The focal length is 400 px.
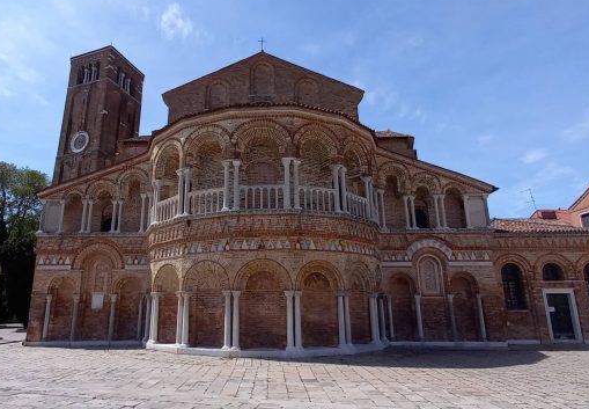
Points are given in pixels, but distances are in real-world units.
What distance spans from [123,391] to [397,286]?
12.9 metres

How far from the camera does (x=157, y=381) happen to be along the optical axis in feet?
29.1

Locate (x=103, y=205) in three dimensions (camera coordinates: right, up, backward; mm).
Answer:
(-9444, -52, -19102)

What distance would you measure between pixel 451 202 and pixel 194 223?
12456 millimetres

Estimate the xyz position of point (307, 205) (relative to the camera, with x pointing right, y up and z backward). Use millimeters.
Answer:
(407, -25, -14427)

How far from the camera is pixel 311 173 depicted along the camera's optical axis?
51.2 feet

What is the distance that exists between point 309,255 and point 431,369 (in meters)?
4.72

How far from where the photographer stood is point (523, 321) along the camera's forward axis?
19128 millimetres

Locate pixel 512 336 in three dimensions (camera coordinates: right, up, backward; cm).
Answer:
(946, -577, -1893)

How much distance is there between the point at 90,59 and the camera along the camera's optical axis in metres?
32.7

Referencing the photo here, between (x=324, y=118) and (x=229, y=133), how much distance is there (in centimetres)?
360

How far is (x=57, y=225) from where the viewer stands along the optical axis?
18293 mm

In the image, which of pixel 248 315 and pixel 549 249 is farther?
pixel 549 249

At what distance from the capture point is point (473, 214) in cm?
1939

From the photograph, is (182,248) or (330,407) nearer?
(330,407)

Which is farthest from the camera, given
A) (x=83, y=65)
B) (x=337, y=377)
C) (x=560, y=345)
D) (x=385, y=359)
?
(x=83, y=65)

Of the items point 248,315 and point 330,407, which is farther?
point 248,315

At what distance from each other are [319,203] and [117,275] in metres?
9.69

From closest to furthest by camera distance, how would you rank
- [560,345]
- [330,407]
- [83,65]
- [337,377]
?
[330,407], [337,377], [560,345], [83,65]

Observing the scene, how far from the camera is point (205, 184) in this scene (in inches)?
617

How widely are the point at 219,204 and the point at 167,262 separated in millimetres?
2952

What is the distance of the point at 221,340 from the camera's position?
13.4m

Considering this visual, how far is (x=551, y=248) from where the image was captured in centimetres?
1980
